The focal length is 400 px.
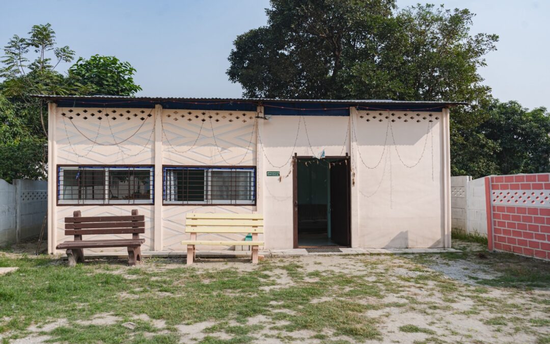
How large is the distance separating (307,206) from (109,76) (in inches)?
344

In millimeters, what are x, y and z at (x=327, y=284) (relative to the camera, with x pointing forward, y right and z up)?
(5762, 752, -1613)

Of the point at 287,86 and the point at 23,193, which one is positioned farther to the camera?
the point at 287,86

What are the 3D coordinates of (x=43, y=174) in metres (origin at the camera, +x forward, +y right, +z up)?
(11.35, -6.57, -0.06)

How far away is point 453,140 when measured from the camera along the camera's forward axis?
15469mm

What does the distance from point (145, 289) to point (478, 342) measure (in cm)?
406

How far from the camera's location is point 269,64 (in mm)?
19438

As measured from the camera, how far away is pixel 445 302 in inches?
194

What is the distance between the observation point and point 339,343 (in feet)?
11.9

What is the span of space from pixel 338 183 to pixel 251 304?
5.28m

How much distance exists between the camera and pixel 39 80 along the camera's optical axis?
1358 cm

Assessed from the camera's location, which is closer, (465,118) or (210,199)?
(210,199)

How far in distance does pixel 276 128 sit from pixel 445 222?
4.35m

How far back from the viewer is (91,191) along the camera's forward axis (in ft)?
27.5

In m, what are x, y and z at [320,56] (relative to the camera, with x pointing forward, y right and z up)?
(18.67, 2.13, 5.37)

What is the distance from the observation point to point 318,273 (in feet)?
21.1

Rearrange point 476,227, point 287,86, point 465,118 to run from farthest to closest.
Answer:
point 287,86 > point 465,118 > point 476,227

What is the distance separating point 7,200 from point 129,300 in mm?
6081

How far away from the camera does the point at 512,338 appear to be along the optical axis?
381 centimetres

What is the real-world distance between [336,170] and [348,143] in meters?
0.98

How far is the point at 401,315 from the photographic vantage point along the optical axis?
442 cm

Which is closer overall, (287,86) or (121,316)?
(121,316)

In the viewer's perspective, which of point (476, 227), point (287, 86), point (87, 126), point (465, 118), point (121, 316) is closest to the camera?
point (121, 316)
